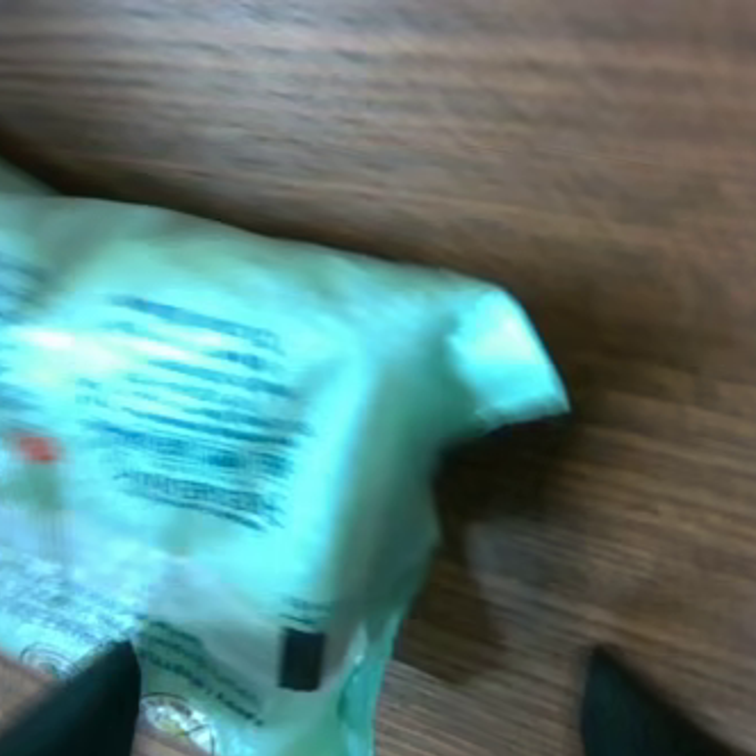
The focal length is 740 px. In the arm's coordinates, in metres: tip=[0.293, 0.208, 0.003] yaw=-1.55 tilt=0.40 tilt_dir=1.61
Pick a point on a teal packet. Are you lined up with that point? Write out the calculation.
Teal packet: pixel (126, 401)
Spot straight below the gripper: (357, 678)
Error right in the picture ≈ -0.025 m
Error up in the picture ≈ 0.038 m
Picture right, in the arm's axes = (cos(yaw), sin(yaw)) = (cos(-1.55), sin(-1.55)) = (0.021, -1.000)
Picture up, in the arm's axes = (-sin(yaw), cos(yaw)) = (1.000, 0.021)
Move = error right · picture right + error up · picture up = -0.025 · (0.021, -1.000) + 0.038 · (1.000, 0.021) = (0.037, 0.026) m
Target = tip + move = (0.293, 0.208) + (0.037, 0.026) = (0.330, 0.234) m
Distance to move = √(0.037² + 0.026²) = 0.045 m
Lined up (within 0.02 m)? 0.045 ≥ 0.02, so no
